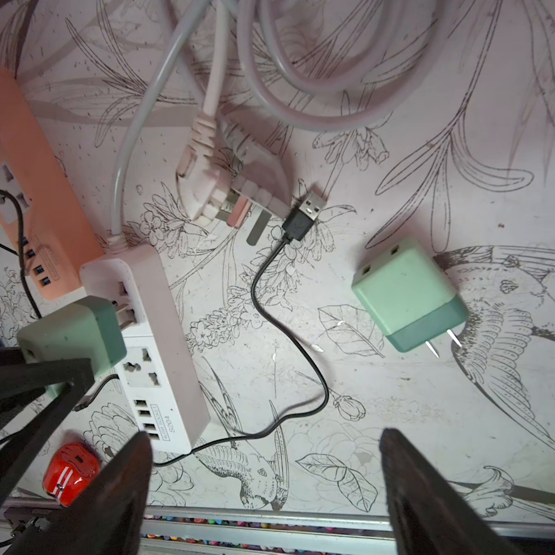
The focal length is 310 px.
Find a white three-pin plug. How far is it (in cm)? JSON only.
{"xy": [200, 183], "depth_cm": 17.4}
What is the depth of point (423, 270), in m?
0.155
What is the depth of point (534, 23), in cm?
13.3
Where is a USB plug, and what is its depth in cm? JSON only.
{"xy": [305, 211], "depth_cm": 18.7}
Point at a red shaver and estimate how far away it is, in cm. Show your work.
Pixel: (69, 471)
Opposite edges: (50, 495), (87, 450)
Apparent size = sqrt((87 - 50)^2 + (495 - 450)^2) = 58 px
True size ≈ 6.3 cm
Depth = focal length * true size / apparent size = 310 * 6.3 / 58 = 33.7 cm
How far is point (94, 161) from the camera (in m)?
0.229
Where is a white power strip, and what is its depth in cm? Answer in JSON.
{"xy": [161, 345], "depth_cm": 23.5}
